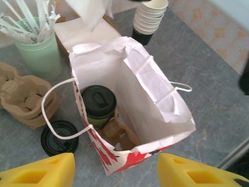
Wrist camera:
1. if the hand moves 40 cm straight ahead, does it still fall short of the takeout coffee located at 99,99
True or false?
False
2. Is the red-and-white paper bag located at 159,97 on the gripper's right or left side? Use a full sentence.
The red-and-white paper bag located at 159,97 lies to the gripper's right.
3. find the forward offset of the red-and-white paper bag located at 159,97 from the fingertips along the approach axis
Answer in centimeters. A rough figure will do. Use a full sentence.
Moving straight along its axis, the tool tip reaches the level of the red-and-white paper bag located at 159,97 after 19 cm.
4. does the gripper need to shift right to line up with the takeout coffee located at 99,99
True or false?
False
